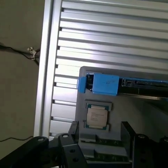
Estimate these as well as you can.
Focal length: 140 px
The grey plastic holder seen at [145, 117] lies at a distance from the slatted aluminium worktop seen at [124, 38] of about 0.171 m.
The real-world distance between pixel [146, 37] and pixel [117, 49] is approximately 0.064 m.
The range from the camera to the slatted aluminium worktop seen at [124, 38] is 0.282 m.
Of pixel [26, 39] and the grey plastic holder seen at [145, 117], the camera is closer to the grey plastic holder seen at [145, 117].
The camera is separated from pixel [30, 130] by 1.190 m.
